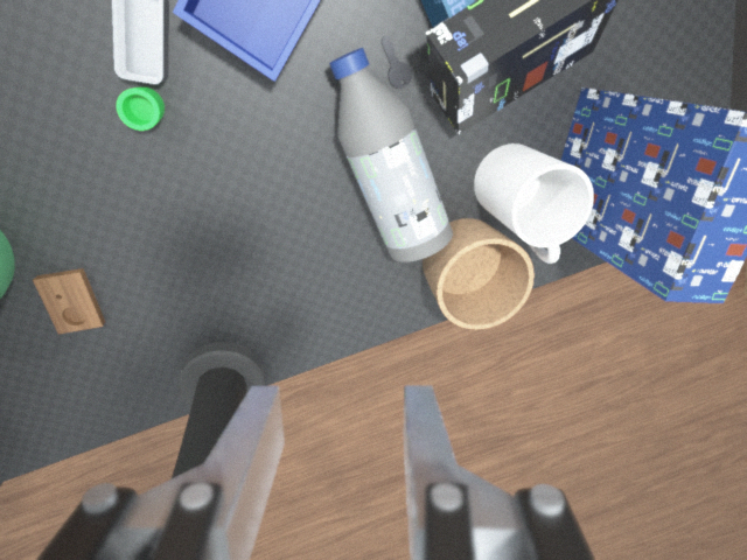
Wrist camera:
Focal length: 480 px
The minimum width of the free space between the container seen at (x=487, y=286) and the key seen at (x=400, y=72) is 14.2 cm.
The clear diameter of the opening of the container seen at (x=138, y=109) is 2.4 cm.
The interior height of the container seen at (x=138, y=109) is 2.1 cm.
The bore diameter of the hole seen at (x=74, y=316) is 2.1 cm.
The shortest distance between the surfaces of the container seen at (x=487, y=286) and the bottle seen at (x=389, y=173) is 0.6 cm.
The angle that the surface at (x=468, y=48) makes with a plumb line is 52°.
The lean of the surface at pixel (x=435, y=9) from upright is 0°.
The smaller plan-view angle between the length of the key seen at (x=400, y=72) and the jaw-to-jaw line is 57°.
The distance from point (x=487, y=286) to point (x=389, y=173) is 19.4 cm.
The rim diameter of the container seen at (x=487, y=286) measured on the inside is 8.7 cm.
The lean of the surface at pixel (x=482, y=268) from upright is 90°.
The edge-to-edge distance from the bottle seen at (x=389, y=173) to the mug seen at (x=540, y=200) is 4.1 cm.
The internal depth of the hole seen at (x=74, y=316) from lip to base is 0.7 cm.
